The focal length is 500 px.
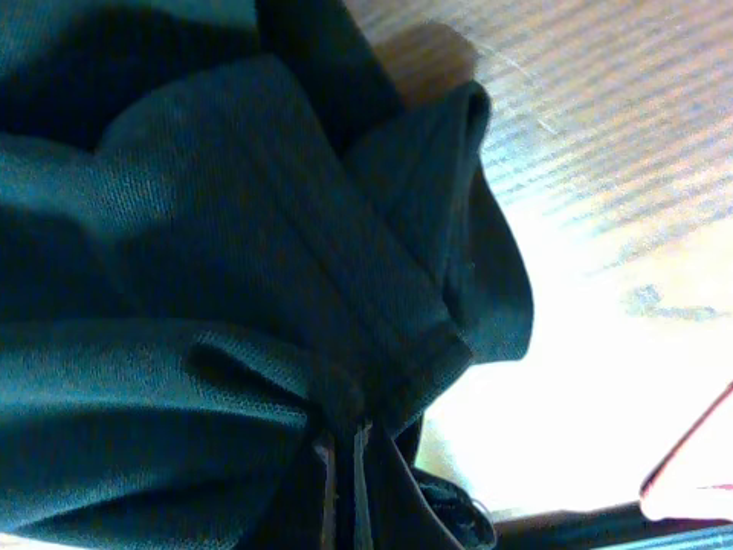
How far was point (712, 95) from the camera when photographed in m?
0.142

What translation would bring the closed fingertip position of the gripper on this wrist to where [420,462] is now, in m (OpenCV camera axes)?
(0.033, 0.065, 0.169)

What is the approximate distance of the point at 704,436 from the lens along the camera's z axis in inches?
10.26

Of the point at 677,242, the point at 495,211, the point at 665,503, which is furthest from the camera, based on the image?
the point at 665,503

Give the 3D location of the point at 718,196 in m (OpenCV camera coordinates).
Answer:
(0.114, -0.026, 0.165)

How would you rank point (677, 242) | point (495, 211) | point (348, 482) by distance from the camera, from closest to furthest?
point (348, 482)
point (495, 211)
point (677, 242)

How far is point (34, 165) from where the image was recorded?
11.9cm

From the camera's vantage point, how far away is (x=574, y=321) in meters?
0.200

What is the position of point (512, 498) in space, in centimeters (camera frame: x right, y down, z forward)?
(8.7, 13.4, 30.0)

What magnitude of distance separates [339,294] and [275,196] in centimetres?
2.9

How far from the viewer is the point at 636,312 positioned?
0.199 meters

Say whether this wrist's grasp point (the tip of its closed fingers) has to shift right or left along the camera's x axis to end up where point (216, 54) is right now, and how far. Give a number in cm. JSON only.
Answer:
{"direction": "left", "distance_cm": 3.3}

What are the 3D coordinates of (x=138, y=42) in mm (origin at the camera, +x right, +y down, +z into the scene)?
(-56, -57, 118)

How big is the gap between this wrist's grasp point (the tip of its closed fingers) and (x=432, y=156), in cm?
7.4

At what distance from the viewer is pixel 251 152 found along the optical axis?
0.388 feet

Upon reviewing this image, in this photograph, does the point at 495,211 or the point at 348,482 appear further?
the point at 495,211

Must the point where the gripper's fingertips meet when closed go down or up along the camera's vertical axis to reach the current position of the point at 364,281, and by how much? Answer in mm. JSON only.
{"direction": "up", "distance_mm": 33}

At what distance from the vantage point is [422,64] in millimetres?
131

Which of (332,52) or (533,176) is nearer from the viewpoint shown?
(332,52)

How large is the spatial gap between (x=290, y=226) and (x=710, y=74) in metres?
0.121

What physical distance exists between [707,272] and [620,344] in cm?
4.3

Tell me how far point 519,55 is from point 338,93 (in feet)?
0.159

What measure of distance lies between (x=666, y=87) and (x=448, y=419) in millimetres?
163

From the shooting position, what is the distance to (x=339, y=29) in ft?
0.401

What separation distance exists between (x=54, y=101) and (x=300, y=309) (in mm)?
85

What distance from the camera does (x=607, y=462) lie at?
27.7 centimetres

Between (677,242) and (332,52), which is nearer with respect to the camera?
(332,52)
